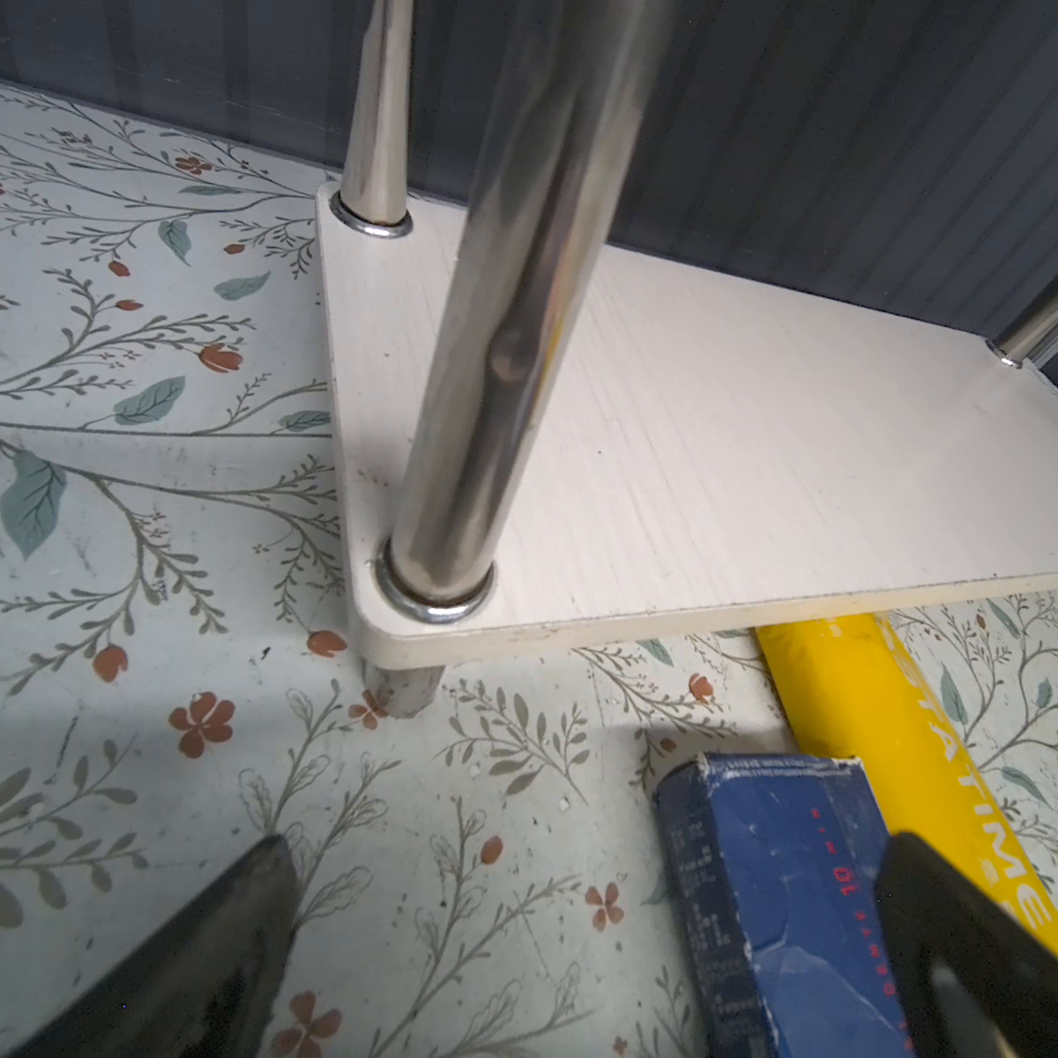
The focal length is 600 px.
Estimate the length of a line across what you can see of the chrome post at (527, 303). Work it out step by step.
Actual span ≈ 2.0 cm
Opposite edges: (452, 280), (574, 318)
Apparent span = √((574 - 452)² + (318 - 280)²) = 128 px
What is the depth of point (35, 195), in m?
0.27
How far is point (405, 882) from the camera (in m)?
0.17
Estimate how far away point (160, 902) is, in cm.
14.5
